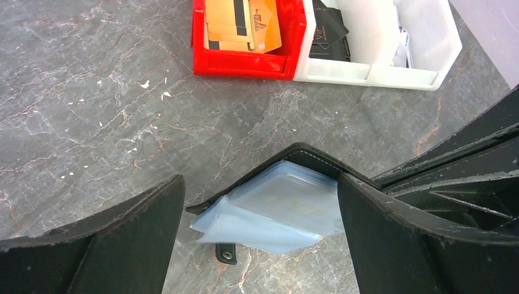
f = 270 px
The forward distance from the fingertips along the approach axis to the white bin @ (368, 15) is 283 millimetres.
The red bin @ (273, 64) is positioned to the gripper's right.
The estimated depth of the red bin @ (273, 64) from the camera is 308 millimetres.
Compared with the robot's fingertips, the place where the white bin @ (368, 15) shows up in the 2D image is higher.
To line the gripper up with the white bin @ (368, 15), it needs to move 146 millimetres right.
